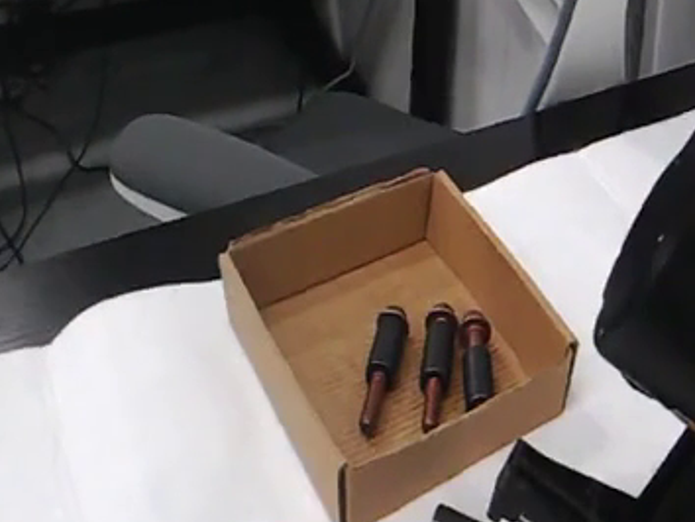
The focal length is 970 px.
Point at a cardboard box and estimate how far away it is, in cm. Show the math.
Position in the image: (309, 283)
Opposite edges: (271, 399), (520, 269)
Apparent span = √((520 − 271)² + (399 − 269)²) = 281 px
Actual span ≈ 14.4 cm
Distance = focal length × actual span / apparent span = 970 × 14.4 / 281 = 49.7 cm
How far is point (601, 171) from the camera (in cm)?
64.3
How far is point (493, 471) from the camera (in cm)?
45.7
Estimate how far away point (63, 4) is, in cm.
196.1
